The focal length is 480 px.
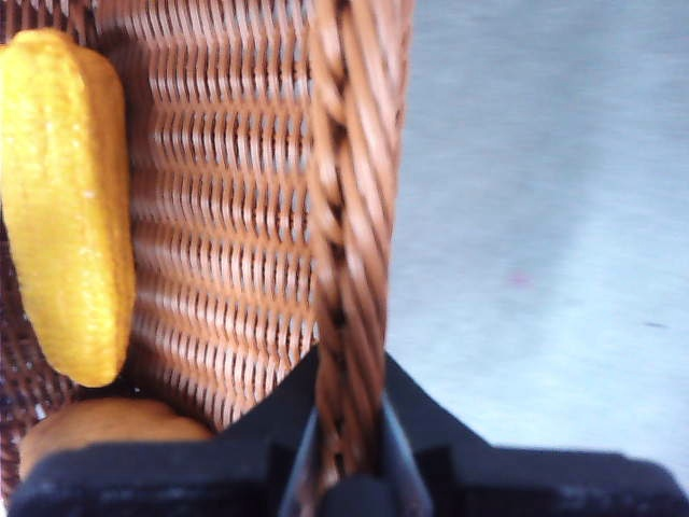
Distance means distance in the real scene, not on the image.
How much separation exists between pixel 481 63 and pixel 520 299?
15.8cm

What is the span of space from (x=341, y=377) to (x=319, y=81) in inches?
2.20

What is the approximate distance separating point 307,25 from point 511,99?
20.4 cm

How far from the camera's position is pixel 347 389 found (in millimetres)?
95

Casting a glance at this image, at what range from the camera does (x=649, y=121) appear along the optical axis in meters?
0.31

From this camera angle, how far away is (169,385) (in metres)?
0.20

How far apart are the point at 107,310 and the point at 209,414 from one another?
0.06 metres

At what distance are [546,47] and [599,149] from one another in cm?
7.3

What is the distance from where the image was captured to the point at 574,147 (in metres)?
0.32

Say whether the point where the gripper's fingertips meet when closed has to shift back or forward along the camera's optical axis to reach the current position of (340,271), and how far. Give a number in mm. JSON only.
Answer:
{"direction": "back", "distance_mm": 41}

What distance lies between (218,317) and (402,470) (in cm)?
12.6

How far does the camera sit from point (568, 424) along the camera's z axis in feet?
1.10

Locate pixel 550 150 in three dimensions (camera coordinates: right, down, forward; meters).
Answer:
(0.128, -0.069, 0.317)

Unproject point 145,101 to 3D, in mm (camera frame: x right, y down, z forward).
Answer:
(-79, -59, 187)

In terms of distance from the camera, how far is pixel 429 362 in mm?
341

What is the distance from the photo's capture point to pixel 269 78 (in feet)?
0.52

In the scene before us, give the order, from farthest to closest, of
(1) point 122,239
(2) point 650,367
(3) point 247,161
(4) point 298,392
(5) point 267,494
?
(2) point 650,367 > (1) point 122,239 > (3) point 247,161 > (4) point 298,392 > (5) point 267,494

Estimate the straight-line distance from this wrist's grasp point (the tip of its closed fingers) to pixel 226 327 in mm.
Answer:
69

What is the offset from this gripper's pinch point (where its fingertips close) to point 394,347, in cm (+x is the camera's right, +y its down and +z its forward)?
(2.9, 3.8, 20.8)

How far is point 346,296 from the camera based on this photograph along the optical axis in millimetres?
92

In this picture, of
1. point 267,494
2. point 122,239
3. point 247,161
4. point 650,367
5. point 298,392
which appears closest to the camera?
point 267,494

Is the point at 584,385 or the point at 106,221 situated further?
the point at 584,385

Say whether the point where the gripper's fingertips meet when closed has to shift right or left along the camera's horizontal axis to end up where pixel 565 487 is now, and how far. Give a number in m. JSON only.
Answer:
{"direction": "right", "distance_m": 0.024}

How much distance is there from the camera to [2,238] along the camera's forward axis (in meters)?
0.22

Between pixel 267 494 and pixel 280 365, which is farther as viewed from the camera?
pixel 280 365

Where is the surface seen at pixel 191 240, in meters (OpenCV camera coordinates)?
(-0.062, -0.006, 0.186)

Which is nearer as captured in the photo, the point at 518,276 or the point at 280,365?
the point at 280,365
